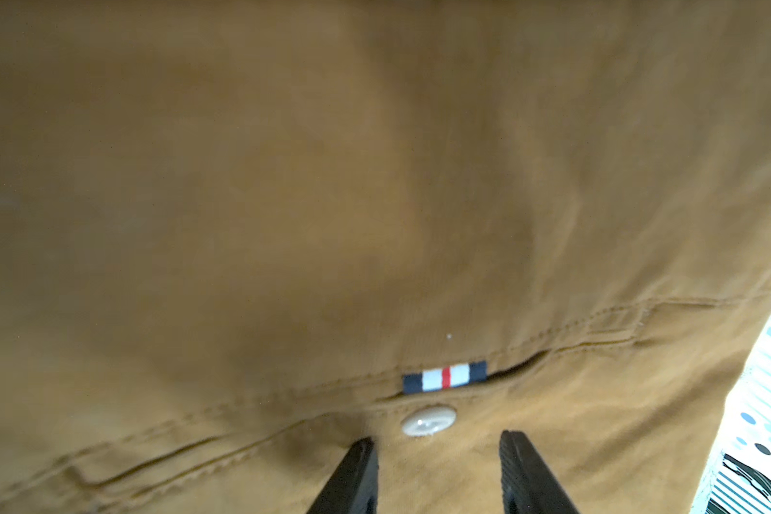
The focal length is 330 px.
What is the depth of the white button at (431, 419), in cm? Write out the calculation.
Physical size ≈ 1.7 cm
Opposite edges: (402, 430), (455, 412)
Size in the image = √((455 - 402)² + (430 - 412)²) = 56 px
Distance from the camera = focal length × physical size / size in the image = 330 × 1.7 / 56 = 10.0 cm
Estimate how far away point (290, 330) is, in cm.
7.4
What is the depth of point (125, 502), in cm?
7.1
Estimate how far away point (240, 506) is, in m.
0.083
